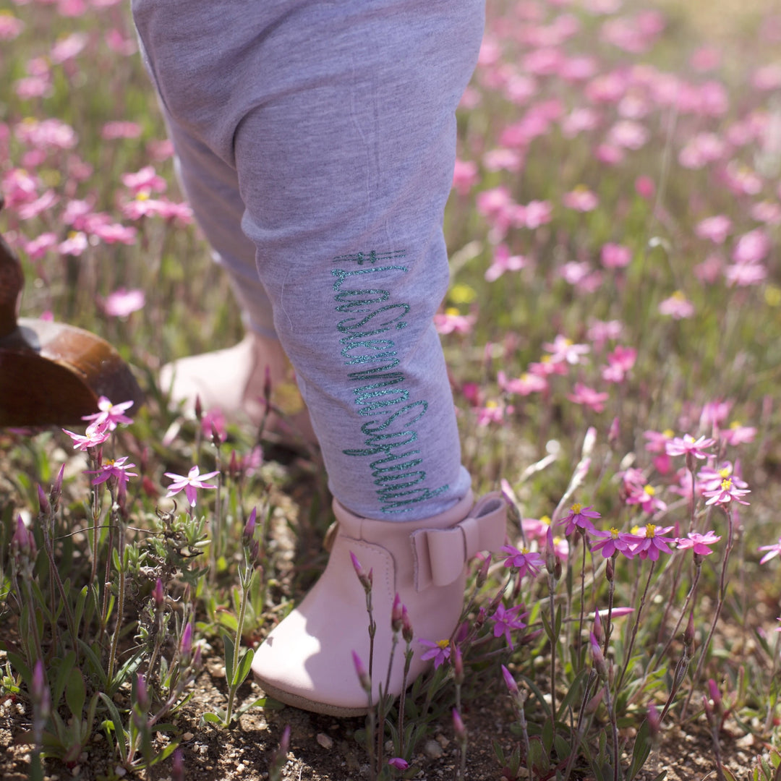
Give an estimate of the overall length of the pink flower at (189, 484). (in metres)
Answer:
0.02 m.
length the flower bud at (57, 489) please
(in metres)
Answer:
0.02 m.
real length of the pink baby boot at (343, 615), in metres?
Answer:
0.13 m.
